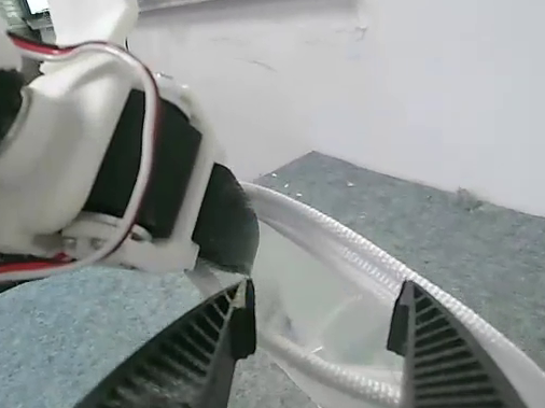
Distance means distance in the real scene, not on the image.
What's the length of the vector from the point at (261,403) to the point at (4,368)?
Approximately 21 cm.

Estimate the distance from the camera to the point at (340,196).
Approximately 54 cm.

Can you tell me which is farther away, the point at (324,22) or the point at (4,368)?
The point at (324,22).

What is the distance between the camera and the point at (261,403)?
Approximately 32 cm.

